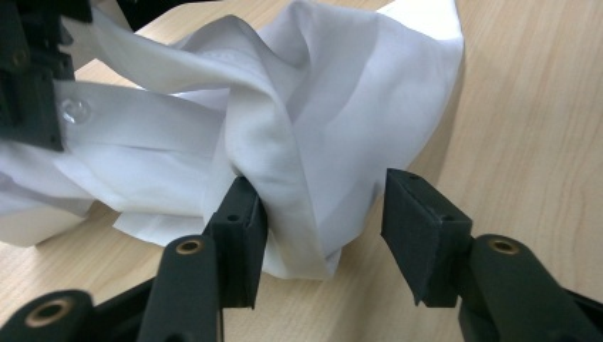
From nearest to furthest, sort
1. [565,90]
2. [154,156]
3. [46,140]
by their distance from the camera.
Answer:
[46,140], [154,156], [565,90]

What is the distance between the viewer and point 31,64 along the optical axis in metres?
0.111

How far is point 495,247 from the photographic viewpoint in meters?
0.067

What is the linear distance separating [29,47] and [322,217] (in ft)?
0.413

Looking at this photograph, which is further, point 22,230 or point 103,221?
point 103,221

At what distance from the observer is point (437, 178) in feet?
0.494

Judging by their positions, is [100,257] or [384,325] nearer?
[384,325]

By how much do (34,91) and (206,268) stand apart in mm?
95

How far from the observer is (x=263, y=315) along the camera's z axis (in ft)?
0.421

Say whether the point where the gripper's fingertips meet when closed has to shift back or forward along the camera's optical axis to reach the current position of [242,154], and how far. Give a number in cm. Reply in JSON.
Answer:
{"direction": "back", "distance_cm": 2.4}

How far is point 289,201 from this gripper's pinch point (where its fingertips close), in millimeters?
26

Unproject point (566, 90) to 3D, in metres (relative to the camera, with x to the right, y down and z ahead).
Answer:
(0.144, -0.044, 0.166)

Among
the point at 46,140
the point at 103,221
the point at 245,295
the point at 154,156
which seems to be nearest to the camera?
the point at 245,295

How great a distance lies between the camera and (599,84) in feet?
0.535

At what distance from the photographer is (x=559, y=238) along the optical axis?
118mm

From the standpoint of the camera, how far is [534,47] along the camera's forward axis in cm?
19.6

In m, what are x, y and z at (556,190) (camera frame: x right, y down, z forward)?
(0.110, 0.008, 0.131)

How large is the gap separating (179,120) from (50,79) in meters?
0.045

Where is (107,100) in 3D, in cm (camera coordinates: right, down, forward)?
(-7.3, -2.7, 11.5)

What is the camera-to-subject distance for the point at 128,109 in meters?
0.123

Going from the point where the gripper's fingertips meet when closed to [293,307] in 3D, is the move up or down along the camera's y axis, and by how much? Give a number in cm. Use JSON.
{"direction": "down", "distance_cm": 4.9}

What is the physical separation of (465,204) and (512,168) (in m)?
0.030

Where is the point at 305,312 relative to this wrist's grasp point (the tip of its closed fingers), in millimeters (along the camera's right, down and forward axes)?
(-8, 50, 11)

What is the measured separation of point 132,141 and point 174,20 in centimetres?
38.8

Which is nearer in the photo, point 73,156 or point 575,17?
point 73,156

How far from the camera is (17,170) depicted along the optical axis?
0.461 feet

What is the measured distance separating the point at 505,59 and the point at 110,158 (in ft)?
0.766
